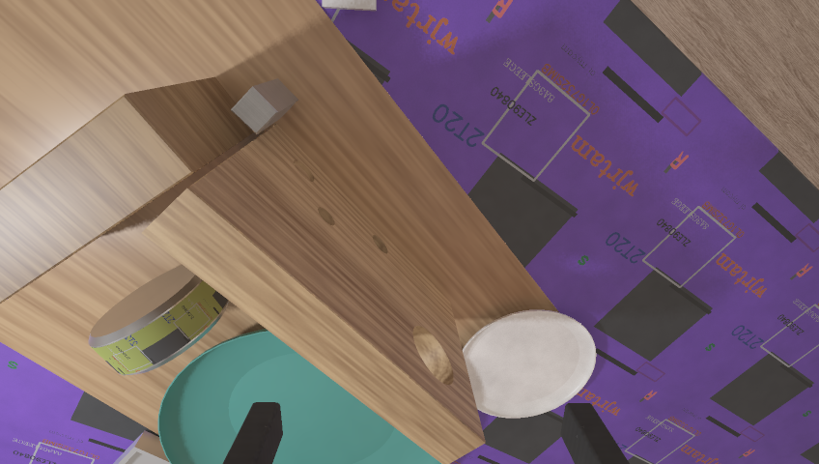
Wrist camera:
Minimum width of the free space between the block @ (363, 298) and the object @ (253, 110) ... 0.5 cm
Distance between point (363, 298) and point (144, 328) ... 14.4 cm
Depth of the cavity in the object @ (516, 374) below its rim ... 0.7 cm
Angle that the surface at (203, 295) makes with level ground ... 78°
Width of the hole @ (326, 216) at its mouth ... 1.4 cm
